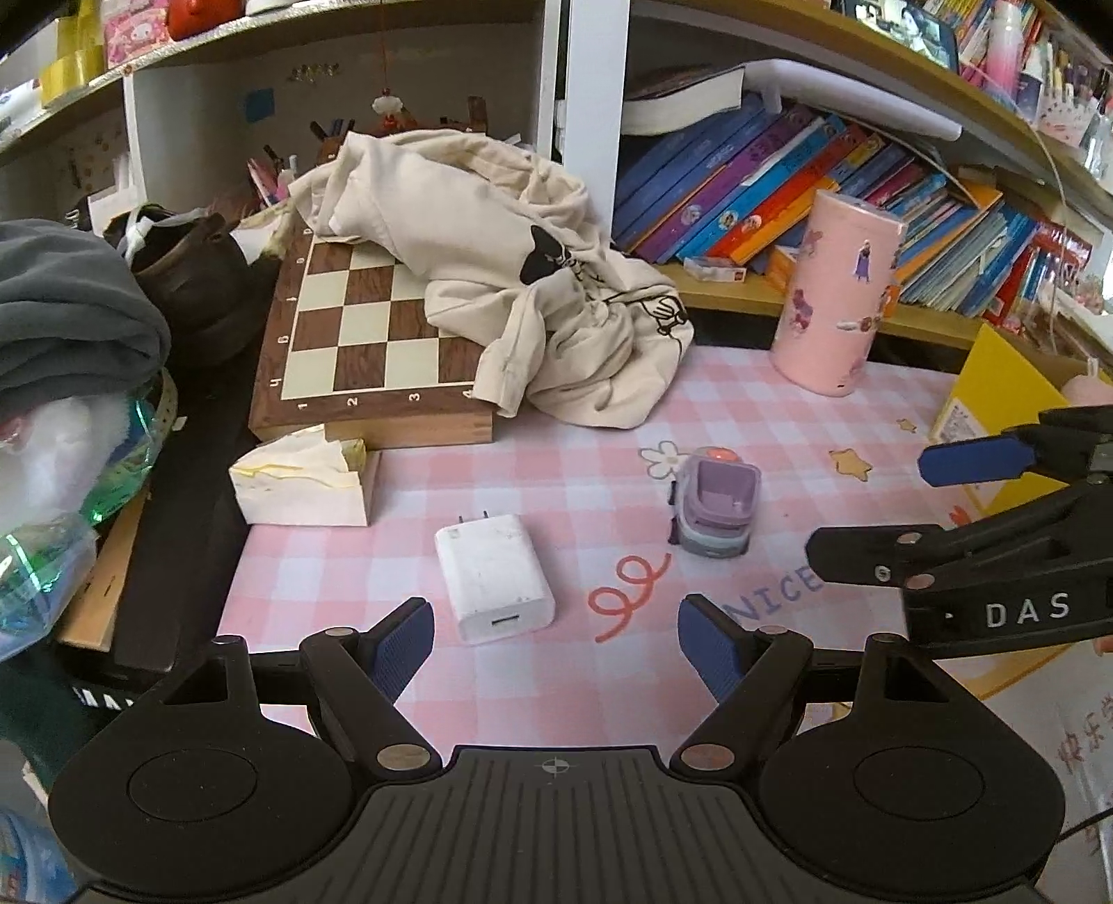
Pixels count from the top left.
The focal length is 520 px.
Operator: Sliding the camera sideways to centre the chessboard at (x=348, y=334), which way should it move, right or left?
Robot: left
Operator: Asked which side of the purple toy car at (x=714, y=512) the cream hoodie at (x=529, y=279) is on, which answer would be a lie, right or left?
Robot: right
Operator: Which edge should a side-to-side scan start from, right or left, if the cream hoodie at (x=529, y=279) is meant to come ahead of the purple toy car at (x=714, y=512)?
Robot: left
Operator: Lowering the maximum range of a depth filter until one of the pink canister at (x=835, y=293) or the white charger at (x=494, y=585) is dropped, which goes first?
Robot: the pink canister
